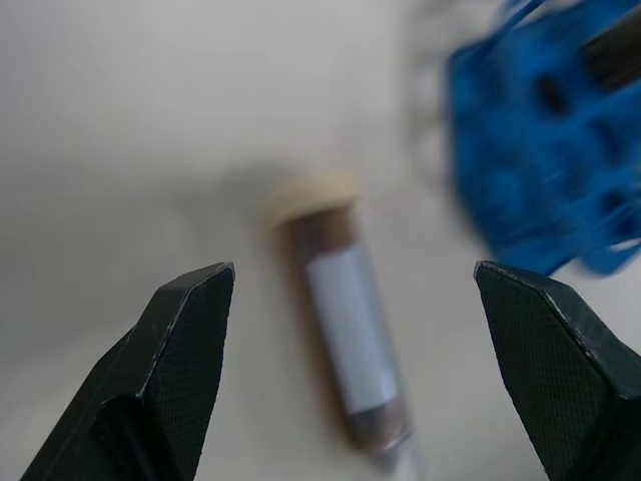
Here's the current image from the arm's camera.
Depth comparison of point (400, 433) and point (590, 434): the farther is point (400, 433).
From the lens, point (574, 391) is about 0.064 meters away.
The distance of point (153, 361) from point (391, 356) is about 0.123 meters.
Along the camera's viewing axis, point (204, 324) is 0.082 meters out.
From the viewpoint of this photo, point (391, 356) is 0.167 meters away.
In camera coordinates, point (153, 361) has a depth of 0.061 meters.
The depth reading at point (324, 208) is 0.152 meters.
